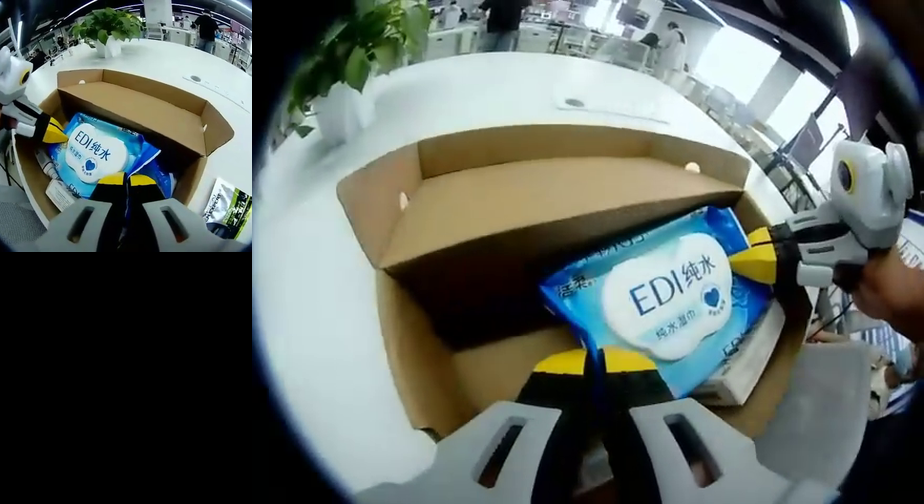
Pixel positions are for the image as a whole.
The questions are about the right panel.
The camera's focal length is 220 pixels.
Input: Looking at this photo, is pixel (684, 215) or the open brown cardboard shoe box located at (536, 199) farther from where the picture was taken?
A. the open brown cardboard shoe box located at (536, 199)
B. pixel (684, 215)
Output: B
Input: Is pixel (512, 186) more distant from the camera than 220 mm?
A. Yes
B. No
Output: B
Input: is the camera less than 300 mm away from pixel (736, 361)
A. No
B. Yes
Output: B
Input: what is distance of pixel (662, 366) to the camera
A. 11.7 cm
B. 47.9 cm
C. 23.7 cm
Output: A
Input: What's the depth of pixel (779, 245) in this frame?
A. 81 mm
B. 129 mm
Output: B
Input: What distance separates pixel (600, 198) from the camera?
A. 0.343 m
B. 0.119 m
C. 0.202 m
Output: B
